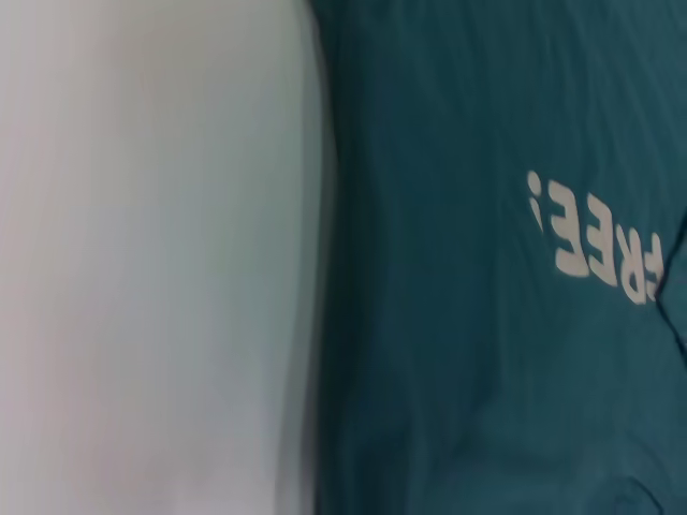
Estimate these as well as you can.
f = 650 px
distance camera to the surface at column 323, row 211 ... 0.253 meters
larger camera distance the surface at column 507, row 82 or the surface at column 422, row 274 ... the surface at column 507, row 82
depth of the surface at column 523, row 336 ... 0.320 meters
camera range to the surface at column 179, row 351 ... 0.203 meters
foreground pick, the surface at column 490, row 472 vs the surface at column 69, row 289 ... the surface at column 69, row 289
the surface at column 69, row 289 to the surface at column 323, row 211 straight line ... 0.102 meters
